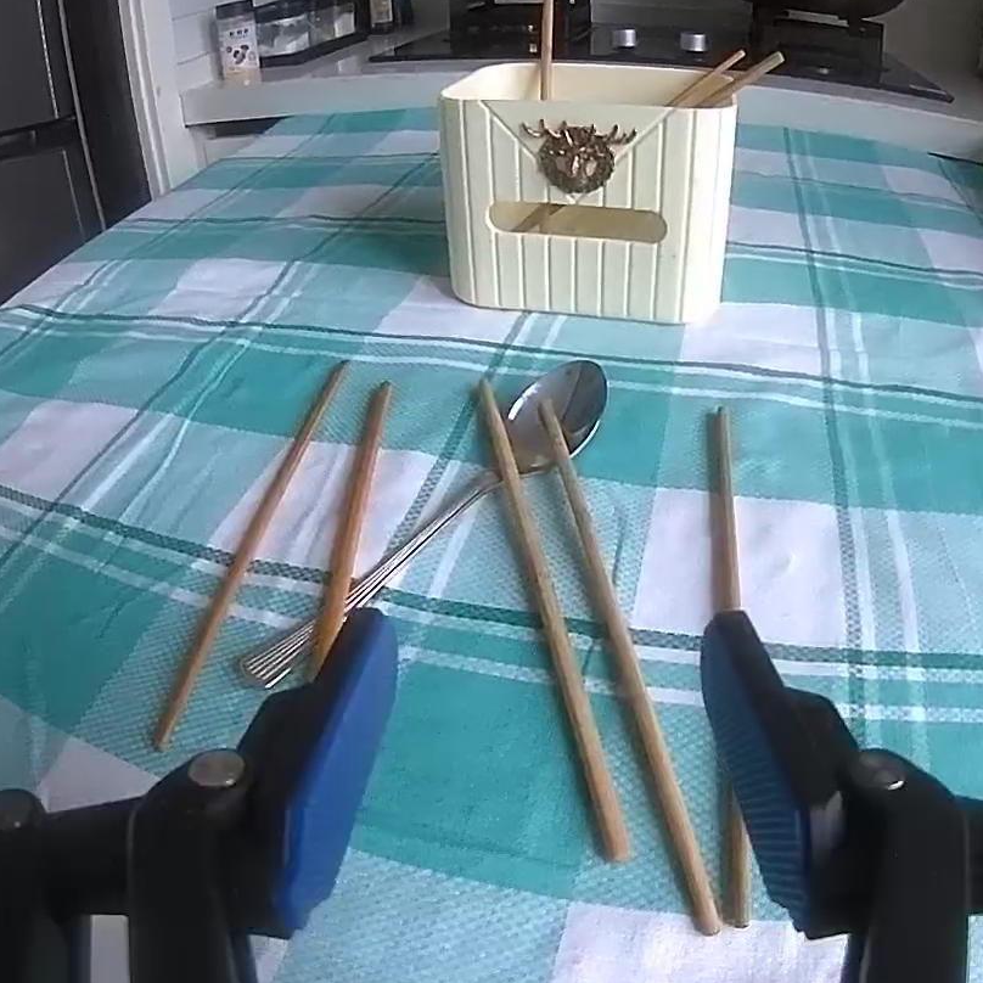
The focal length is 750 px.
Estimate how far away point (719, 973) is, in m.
0.15
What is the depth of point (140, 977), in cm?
4.4
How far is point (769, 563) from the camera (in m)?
0.27
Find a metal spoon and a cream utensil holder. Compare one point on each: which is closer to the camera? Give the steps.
Metal spoon: pixel (573, 388), depth ~ 33.5 cm
Cream utensil holder: pixel (588, 201), depth ~ 38.5 cm
Depths: 33.5 < 38.5
Closer to the camera: metal spoon
